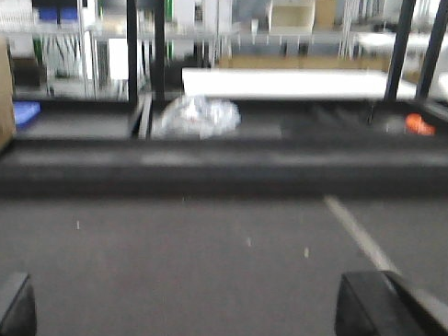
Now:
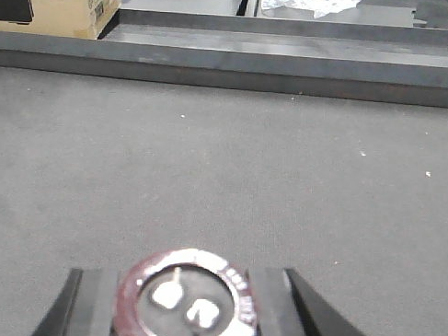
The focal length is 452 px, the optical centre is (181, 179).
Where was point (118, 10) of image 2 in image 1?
[13, 140]
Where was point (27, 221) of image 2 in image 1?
out of view
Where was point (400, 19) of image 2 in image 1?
[271, 135]
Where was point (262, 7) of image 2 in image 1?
[153, 133]
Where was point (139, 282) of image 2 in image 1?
moved
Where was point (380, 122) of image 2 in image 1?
[260, 214]
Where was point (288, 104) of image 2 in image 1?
[178, 206]
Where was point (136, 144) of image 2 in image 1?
[28, 256]
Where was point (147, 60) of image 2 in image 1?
[40, 177]
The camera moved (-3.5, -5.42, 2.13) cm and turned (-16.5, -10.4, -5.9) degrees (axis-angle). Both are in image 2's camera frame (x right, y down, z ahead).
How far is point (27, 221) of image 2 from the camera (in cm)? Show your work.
In image 1: out of view, so can't triangulate
Estimated depth: about 60.6 cm
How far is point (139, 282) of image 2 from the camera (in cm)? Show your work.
In image 1: it moved, so can't triangulate
Estimated depth: about 9.4 cm
